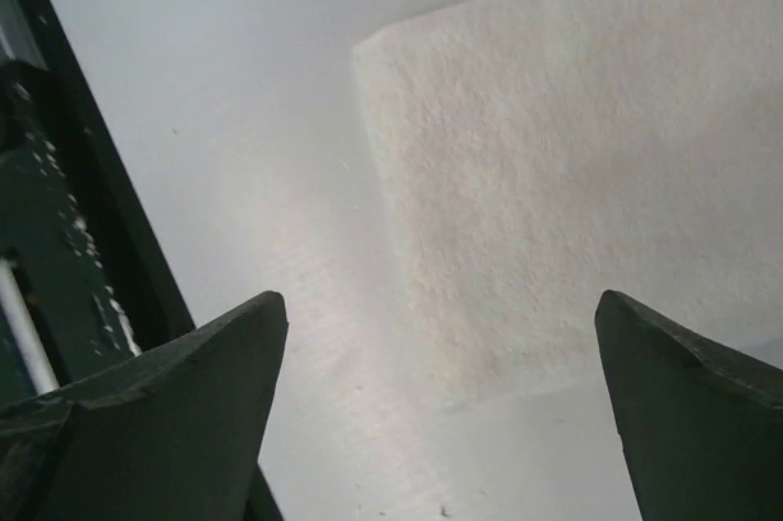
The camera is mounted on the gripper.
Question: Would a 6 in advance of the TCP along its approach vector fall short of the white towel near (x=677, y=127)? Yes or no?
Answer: No

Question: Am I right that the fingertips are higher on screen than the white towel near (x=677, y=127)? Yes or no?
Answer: No

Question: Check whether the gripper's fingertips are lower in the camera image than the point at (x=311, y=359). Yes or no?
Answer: No

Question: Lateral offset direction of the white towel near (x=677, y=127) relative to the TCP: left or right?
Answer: Right

